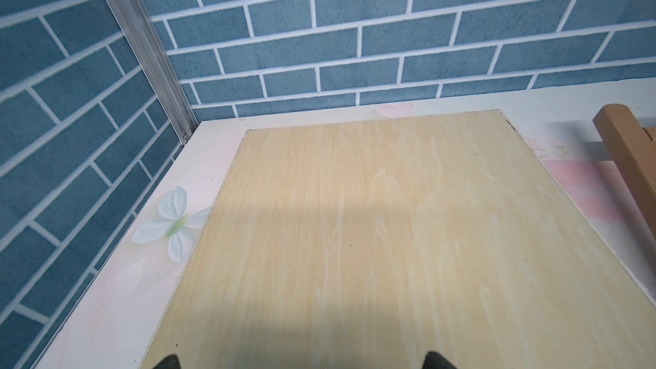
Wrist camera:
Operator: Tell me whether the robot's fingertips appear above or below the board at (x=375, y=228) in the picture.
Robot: below
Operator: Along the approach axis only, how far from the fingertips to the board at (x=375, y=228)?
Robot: 116 millimetres
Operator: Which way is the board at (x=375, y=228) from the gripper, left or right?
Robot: right
